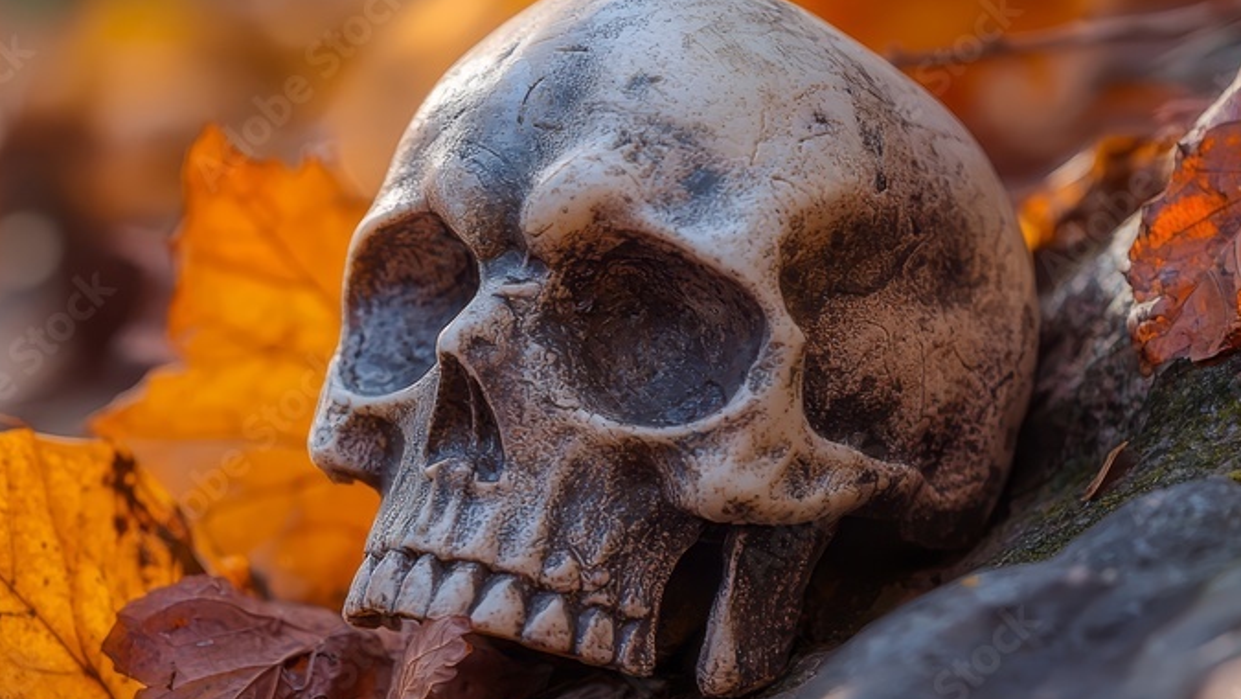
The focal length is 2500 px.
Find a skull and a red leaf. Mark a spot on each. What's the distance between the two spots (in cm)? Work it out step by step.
Skull: pixel (670, 328), depth ~ 37.6 cm
Red leaf: pixel (247, 685), depth ~ 36.9 cm
Difference across the image ~ 8.2 cm
Depth difference = 37.6 - 36.9 = 0.7 cm
Total distance = sqrt(difference across the image**2 + depth difference**2) = sqrt(8.2**2 + 0.7**2) = 8.2 cm
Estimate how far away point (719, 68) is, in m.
0.369
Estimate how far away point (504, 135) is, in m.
0.376
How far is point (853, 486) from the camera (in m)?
0.366
